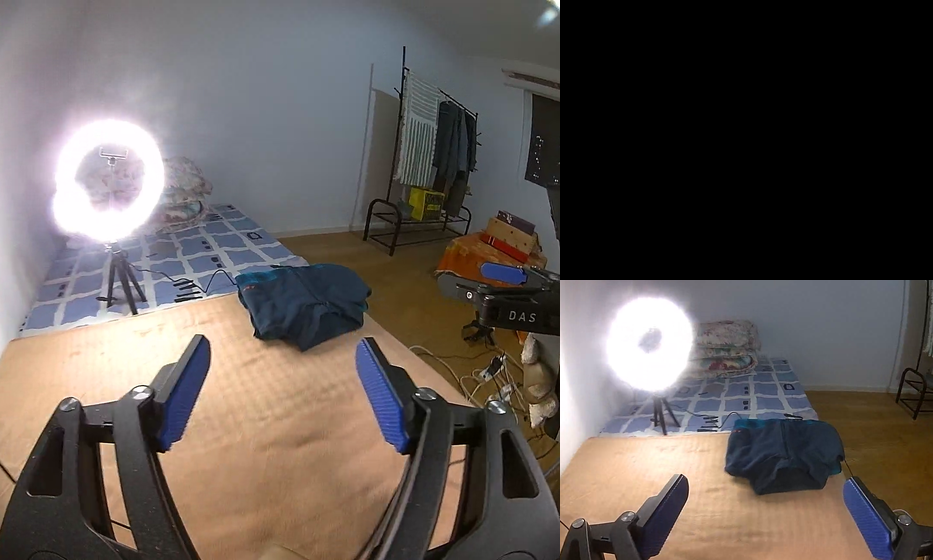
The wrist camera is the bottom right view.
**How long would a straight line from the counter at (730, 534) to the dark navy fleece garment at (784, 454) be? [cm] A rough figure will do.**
23 centimetres.

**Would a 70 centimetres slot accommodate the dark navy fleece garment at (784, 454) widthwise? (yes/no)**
Yes.

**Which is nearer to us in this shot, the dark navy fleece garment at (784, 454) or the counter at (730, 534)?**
The counter.

